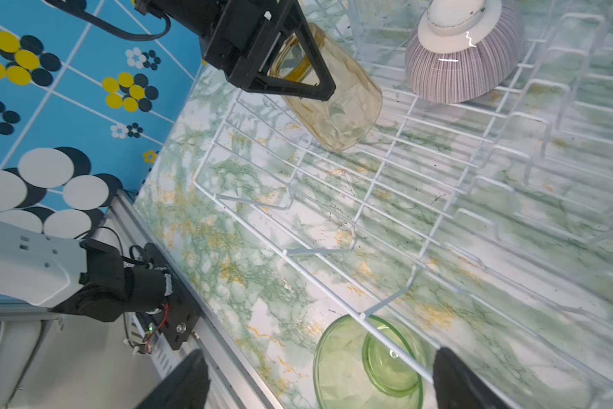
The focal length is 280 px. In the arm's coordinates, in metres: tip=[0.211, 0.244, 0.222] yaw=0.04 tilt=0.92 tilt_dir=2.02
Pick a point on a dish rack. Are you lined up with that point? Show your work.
Dish rack: at (517, 197)
Spot straight below the gripper: (415, 329)
Error right in the image ≈ 0.104 m
Error up in the image ≈ 0.109 m
Image right, in the arm's axes = (cos(yaw), sin(yaw)) = (cos(0.04), sin(0.04)) = (0.999, 0.040)
Image up, in the arm's axes = (-sin(yaw), cos(yaw)) = (-0.040, 0.999)
Move = error right × image right + error up × image up = 0.104 × (0.999, 0.040) + 0.109 × (-0.040, 0.999) = (0.100, 0.113) m
Target = tip + move = (0.211, 0.244) + (0.100, 0.113) = (0.311, 0.357) m
Length of the move = √(0.100² + 0.113²) = 0.151 m
Lined up (within 0.02 m)? 0.151 ≥ 0.02, so no
